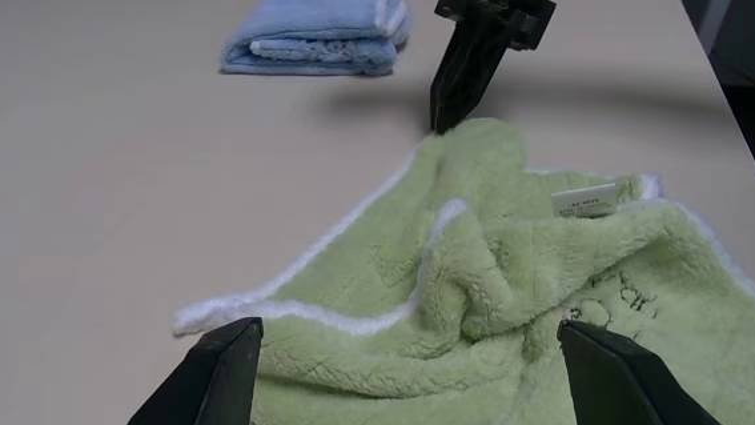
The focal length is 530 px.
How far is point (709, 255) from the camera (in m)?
0.24
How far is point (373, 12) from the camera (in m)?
0.49
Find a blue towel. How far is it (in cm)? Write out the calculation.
Location: (322, 29)
Edge pixels: (239, 30), (409, 30)
Apparent size = 409 - 239 = 170 px
Real size ≈ 17.1 cm
Depth = focal length · real size / apparent size = 530 · 17.1 / 170 = 53.3 cm
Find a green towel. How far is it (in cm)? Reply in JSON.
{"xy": [410, 383], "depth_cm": 21.5}
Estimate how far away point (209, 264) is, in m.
0.30
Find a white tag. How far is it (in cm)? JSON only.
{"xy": [597, 200], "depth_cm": 22.9}
